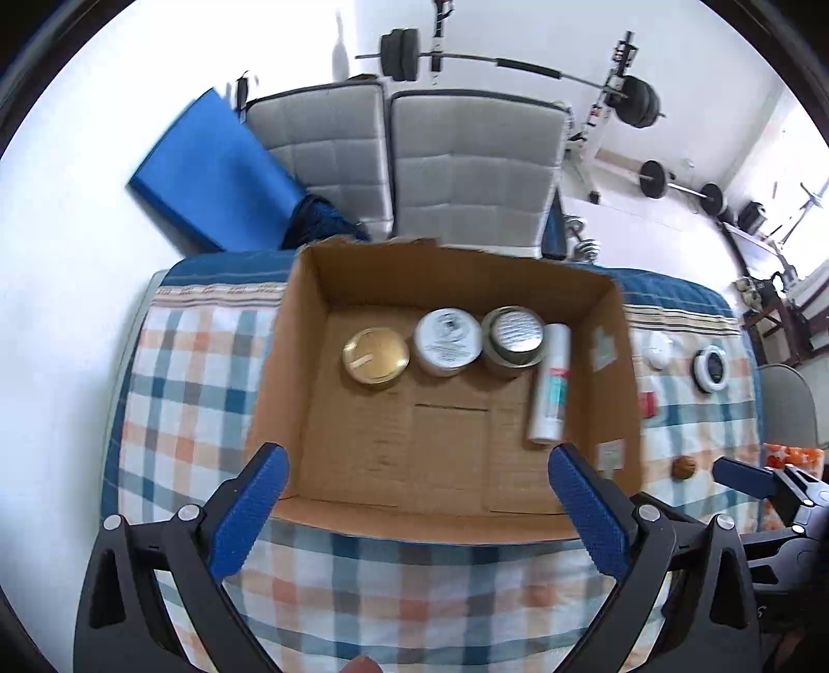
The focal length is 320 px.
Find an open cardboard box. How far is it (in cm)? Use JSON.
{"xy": [283, 363], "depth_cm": 27.5}
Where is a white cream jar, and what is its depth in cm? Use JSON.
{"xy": [447, 340], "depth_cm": 33.7}
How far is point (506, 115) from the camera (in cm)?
51.7
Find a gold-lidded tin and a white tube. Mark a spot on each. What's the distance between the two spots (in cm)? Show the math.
Gold-lidded tin: at (374, 356), depth ≈ 33.9 cm
White tube: at (551, 383), depth ≈ 33.0 cm
Difference across the image ≈ 19.6 cm
Depth difference = 33.9 − 33.0 = 0.9 cm
Distance = √(difference across the image² + depth difference²) = √(19.6² + 0.9²) = 19.6 cm
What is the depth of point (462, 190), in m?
0.69
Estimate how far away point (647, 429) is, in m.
0.34
